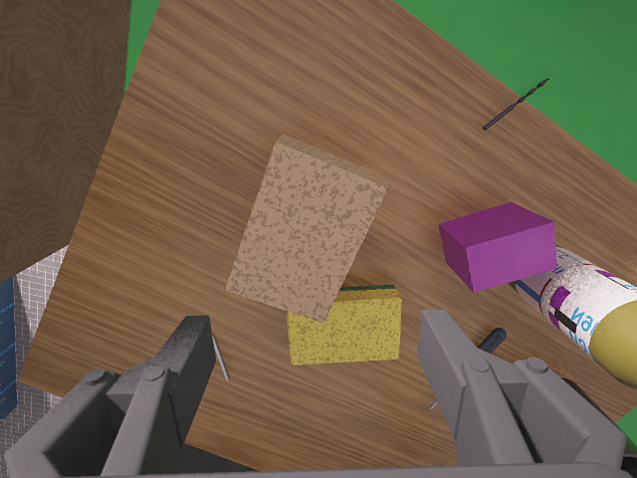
From the viewpoint of this photo, the block at (499,246) is 23.3 cm away.
The estimated distance from the bottle at (588,311) to the box at (305,229) is 18.5 cm.
Of pixel (199,39) and the sponge at (349,329), the shallower in depth is pixel (199,39).
Comparing pixel (635,374) and pixel (40,168), the more distant object is pixel (40,168).
The bottle at (588,311) appears at a camera distance of 21.4 cm.
